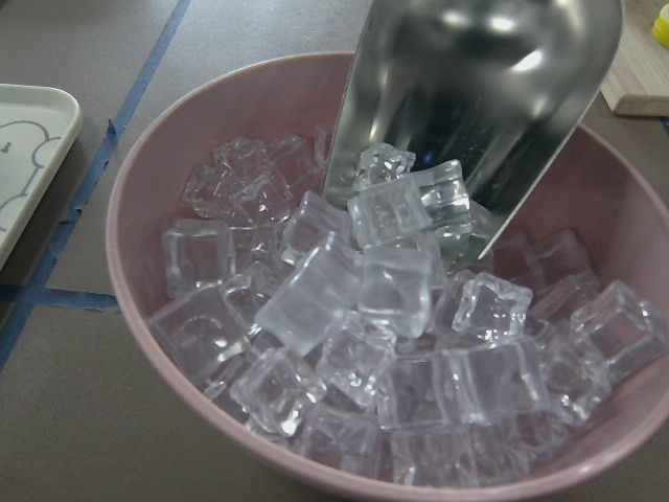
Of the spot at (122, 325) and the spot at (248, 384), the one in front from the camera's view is the spot at (248, 384).
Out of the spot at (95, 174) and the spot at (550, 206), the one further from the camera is the spot at (95, 174).
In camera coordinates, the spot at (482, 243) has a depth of 20.9cm.
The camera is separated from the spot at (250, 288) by 19.4cm.
